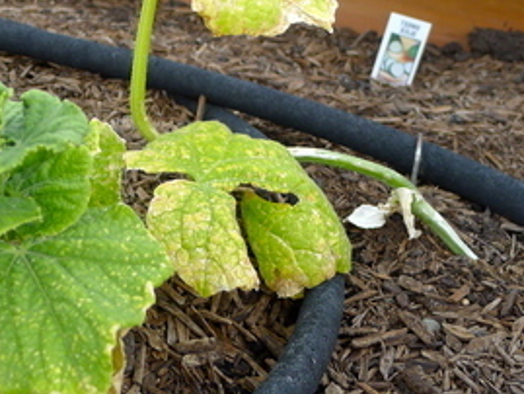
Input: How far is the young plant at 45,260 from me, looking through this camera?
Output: Looks like 55.7 cm.
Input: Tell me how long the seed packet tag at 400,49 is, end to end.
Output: About 5.1 cm.
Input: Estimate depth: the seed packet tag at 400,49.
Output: It's about 89.4 cm away.
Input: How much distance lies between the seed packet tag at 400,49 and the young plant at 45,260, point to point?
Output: Just about 43.5 cm.
